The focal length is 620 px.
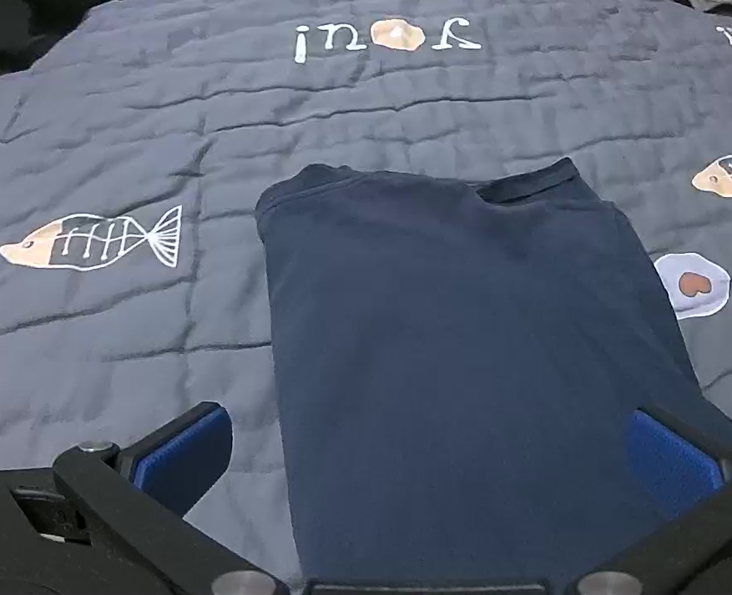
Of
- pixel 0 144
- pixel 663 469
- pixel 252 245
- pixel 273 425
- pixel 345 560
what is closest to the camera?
pixel 663 469

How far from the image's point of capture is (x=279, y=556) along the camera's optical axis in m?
0.290

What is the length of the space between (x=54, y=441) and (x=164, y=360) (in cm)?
8.3

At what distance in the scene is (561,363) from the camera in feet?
1.092

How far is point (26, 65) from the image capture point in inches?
21.89

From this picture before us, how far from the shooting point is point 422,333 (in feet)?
1.125

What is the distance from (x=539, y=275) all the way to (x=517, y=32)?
397mm

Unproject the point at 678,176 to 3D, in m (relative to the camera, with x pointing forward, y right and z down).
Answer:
(0.498, 0.275, -0.106)

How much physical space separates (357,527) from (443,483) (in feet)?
0.154

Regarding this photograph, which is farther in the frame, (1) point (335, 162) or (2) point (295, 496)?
(1) point (335, 162)

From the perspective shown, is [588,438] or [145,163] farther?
[145,163]

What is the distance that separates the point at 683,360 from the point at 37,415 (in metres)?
0.383

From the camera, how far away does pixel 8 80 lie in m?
0.538

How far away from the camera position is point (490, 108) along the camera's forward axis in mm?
549

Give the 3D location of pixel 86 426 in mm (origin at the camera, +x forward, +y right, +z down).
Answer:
(325, -159, 74)

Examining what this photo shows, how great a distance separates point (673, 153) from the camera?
1.699 feet

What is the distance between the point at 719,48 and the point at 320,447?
2.338ft

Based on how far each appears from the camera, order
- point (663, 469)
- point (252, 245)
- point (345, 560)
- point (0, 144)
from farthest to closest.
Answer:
point (0, 144)
point (252, 245)
point (345, 560)
point (663, 469)

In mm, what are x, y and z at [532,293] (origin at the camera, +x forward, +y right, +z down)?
(365, 99, -2)

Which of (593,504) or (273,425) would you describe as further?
(273,425)

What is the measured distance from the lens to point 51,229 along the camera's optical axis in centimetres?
41.6

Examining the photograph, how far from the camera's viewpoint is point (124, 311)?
1.234 feet

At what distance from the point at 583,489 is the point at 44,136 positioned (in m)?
0.495
